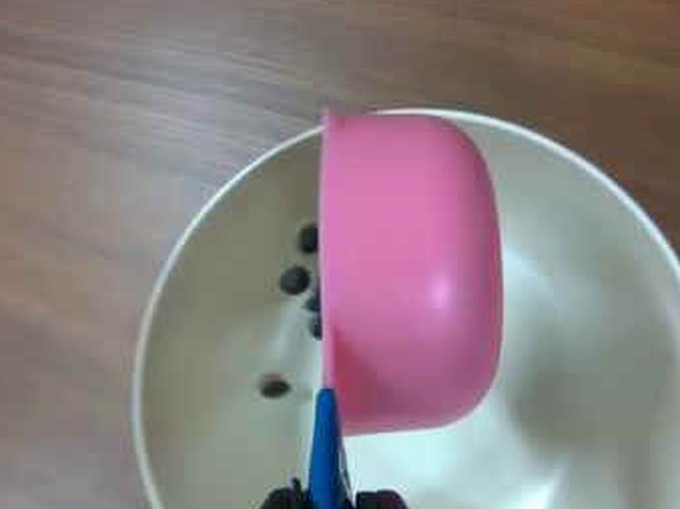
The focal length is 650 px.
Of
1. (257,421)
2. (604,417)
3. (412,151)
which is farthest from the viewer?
(257,421)

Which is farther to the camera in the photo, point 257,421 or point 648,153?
point 648,153

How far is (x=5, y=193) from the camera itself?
369 millimetres

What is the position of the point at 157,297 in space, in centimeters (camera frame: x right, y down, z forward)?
(-5.9, 1.4, 21.0)

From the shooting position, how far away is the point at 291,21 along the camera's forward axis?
33.3cm

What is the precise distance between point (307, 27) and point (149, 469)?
226mm

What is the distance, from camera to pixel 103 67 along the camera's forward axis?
36.3 centimetres

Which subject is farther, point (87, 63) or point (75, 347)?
point (87, 63)

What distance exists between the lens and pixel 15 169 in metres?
0.370

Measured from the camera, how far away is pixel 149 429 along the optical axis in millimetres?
207

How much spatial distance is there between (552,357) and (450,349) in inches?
4.70

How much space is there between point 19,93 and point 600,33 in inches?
12.31

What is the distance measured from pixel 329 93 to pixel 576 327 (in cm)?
16.5

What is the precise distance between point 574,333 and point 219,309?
12.6 centimetres

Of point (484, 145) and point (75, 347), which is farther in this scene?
point (75, 347)

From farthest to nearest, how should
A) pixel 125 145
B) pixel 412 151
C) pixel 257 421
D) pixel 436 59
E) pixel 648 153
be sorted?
pixel 125 145
pixel 436 59
pixel 648 153
pixel 257 421
pixel 412 151

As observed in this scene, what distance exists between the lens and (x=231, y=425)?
0.774ft

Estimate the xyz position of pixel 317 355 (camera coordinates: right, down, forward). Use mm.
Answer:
(-9, 41, 259)

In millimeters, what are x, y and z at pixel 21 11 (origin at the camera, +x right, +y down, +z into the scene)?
(-188, -144, 388)

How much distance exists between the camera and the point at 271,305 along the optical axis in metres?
0.251

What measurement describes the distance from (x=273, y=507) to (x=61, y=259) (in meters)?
0.306

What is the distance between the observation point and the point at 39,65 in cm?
37.7

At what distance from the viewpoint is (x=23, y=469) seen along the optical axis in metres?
0.338
